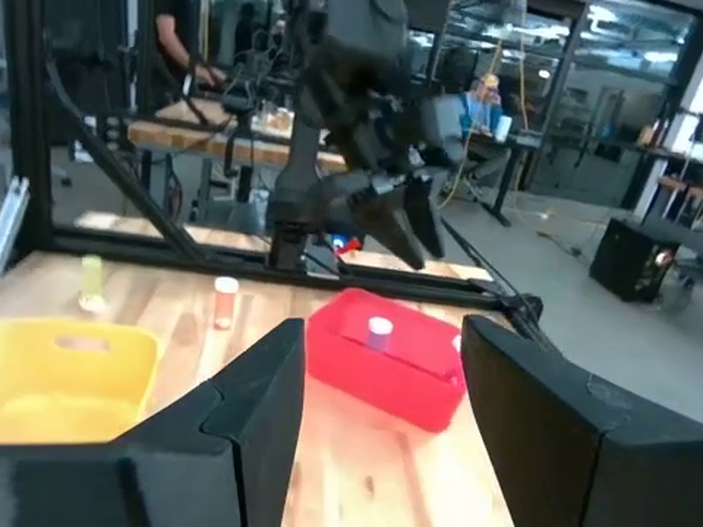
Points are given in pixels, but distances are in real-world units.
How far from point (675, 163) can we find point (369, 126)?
4059mm

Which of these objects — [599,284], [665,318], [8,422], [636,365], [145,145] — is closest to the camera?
[8,422]

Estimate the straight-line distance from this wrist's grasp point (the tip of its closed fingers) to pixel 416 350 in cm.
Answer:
49.6

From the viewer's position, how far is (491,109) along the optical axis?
416.3 centimetres

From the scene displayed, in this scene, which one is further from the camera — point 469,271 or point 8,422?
point 469,271

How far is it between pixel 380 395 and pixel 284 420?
441 millimetres

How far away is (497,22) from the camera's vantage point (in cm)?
467.4

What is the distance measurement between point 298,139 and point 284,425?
614mm

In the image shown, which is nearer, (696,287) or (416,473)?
(416,473)

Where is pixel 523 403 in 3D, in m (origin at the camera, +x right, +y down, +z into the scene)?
(0.030, 0.024, 0.083)

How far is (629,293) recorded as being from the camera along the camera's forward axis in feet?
10.554

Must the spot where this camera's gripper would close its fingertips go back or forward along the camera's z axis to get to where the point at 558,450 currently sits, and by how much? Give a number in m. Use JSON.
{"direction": "back", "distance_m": 0.037}

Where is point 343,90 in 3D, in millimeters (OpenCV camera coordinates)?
(-7, -145, 398)

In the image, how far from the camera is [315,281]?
74.5cm

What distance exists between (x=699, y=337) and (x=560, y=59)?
3.125 metres

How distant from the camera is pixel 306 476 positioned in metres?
0.415

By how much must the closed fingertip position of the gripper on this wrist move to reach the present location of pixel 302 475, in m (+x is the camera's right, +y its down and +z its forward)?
(-0.053, 0.165, 0.305)

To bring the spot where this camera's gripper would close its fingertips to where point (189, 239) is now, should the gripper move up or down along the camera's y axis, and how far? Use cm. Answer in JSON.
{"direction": "up", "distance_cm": 5.4}

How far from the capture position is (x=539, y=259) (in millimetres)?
3744

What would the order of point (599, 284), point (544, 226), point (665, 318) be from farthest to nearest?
point (544, 226), point (599, 284), point (665, 318)

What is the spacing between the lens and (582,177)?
5.161m

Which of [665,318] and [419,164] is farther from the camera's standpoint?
[665,318]

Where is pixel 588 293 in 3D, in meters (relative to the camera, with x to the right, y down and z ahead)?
(1.621, 0.205, 3.276)

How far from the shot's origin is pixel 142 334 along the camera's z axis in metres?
0.422

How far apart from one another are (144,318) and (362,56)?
414 mm

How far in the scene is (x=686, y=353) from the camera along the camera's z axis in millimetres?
2726

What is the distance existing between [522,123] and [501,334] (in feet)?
15.364
